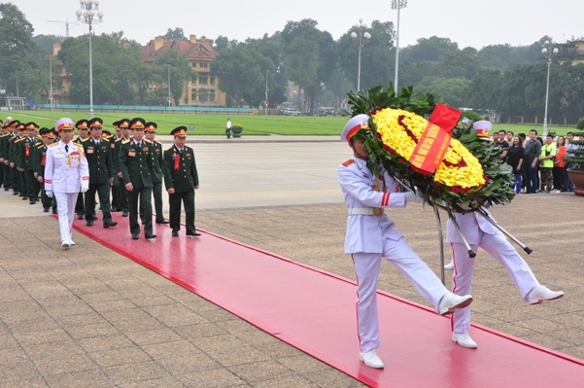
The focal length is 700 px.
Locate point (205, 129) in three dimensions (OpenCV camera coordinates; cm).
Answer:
(-682, -506, 5597)

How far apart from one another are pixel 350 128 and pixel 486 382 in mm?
2228

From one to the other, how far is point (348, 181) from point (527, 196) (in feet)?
45.6

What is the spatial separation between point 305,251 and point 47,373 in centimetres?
554

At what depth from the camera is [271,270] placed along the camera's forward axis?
30.2ft

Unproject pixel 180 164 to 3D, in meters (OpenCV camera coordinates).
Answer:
(-1.79, -0.47, 11.36)

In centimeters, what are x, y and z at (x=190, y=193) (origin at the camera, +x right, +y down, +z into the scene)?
(-165, -1, 1159)

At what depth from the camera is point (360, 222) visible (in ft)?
18.5

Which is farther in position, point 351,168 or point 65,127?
point 65,127

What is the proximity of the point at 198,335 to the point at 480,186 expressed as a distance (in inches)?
114

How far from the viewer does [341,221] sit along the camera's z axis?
44.6 feet

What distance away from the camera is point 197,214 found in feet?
47.0

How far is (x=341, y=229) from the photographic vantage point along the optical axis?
12.7 m

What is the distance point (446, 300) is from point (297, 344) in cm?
161

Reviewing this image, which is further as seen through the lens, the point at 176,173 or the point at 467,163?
the point at 176,173

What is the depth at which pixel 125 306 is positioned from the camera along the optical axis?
7.44 m

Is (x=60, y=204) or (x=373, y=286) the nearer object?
(x=373, y=286)

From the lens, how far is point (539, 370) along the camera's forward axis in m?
5.61

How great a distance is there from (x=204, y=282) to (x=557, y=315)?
405 centimetres

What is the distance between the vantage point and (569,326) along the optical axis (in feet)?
22.7

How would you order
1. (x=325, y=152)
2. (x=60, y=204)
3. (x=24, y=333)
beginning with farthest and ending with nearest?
(x=325, y=152)
(x=60, y=204)
(x=24, y=333)

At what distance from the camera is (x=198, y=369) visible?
5.62 meters

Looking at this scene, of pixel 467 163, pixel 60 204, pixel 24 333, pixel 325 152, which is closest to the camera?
pixel 467 163
